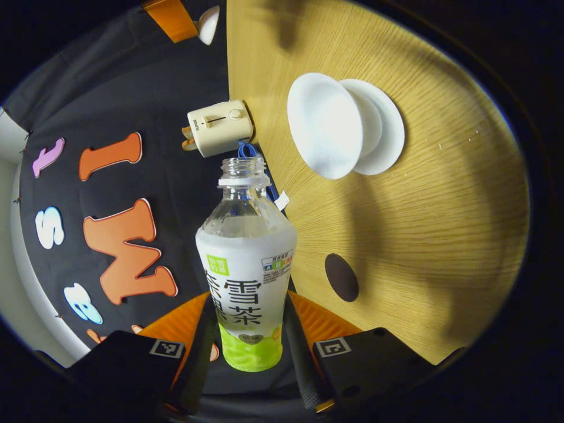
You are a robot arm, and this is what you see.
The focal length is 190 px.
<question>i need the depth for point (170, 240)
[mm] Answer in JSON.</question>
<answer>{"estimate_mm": 509}</answer>
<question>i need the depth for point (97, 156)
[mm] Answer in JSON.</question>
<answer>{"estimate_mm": 443}</answer>
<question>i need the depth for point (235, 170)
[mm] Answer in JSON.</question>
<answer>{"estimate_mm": 94}</answer>
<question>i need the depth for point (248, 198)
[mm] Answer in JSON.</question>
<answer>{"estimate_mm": 99}</answer>
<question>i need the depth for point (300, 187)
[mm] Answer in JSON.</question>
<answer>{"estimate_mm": 342}</answer>
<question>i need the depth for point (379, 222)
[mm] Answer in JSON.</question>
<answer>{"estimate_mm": 178}</answer>
